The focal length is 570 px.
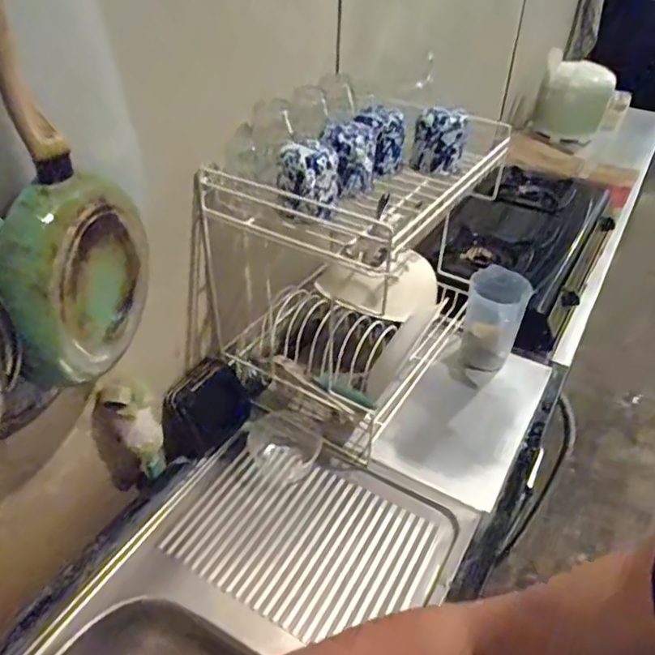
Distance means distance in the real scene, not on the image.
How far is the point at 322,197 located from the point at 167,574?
0.542 m

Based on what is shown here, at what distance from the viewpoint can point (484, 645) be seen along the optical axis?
40.5 centimetres

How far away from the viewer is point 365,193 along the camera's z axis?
814 millimetres

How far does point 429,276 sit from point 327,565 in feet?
1.691

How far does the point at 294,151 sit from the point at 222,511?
55.2 centimetres

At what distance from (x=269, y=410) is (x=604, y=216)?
1205 millimetres

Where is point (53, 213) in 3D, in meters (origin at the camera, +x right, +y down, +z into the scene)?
(-0.237, -0.098, 0.495)

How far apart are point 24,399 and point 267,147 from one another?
18.57 inches

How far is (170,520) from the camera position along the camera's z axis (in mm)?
886

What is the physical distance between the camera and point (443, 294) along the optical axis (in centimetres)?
116.4

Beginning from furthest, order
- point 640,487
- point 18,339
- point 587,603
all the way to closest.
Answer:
point 640,487 > point 18,339 > point 587,603

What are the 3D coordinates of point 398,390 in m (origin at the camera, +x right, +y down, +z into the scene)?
(0.130, 0.115, 1.052)

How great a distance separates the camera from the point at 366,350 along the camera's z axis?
1021 millimetres

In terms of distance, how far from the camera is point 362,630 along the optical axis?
0.458 m

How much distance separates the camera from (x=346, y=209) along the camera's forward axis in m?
0.780

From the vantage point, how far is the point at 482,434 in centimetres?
97.2

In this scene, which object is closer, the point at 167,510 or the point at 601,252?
the point at 167,510

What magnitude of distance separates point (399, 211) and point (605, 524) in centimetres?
170.5

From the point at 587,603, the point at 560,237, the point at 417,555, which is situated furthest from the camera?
the point at 560,237

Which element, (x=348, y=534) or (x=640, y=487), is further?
(x=640, y=487)

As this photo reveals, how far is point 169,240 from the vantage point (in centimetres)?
102.8

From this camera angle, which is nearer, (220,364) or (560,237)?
(220,364)

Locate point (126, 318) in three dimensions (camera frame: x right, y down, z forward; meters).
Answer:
(-0.218, -0.010, 0.621)
